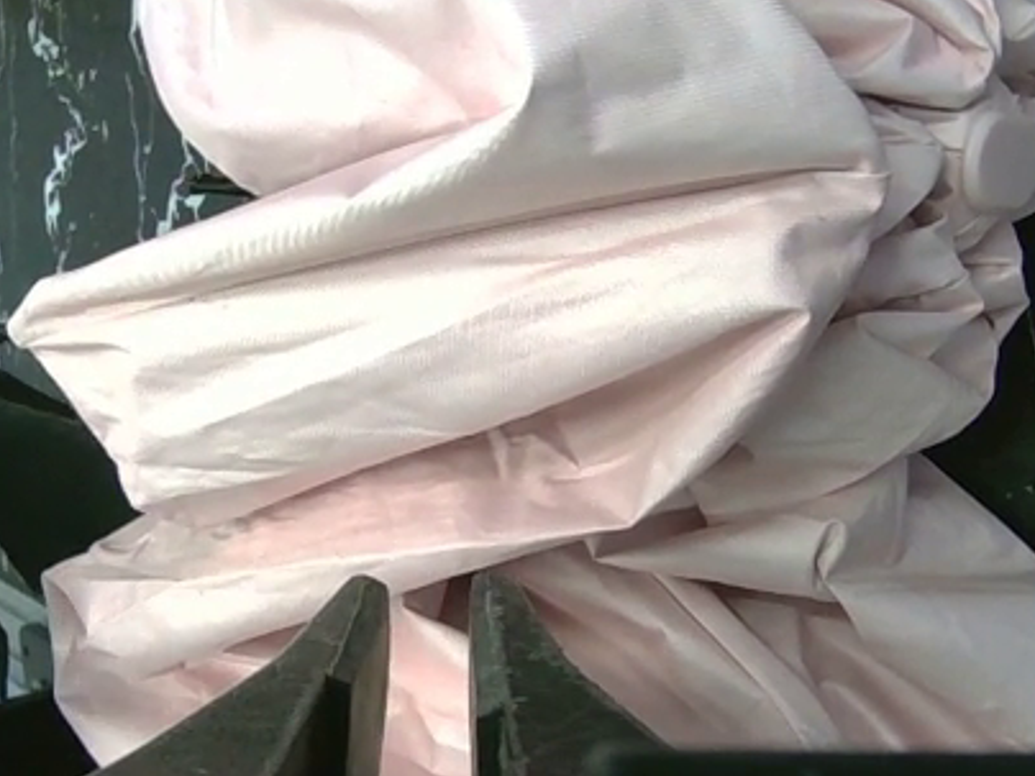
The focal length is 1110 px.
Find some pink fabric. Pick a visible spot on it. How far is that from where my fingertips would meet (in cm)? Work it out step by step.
Where the fingertips would meet: pixel (422, 601), depth ≈ 14.9 cm
Pink fabric: pixel (626, 88), depth ≈ 14.2 cm
Forward = object depth − fingertip depth = 14.2 − 14.9 = -0.7 cm
Right of the fingertips ≈ 2.6 cm
Down from the fingertips ≈ -6.6 cm
Total distance = √(forward² + right² + down²) = √((-0.7)² + 2.6² + (-6.6)²) = 7.1 cm
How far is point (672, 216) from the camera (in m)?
0.148
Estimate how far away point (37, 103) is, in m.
0.503
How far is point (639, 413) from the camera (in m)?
0.161
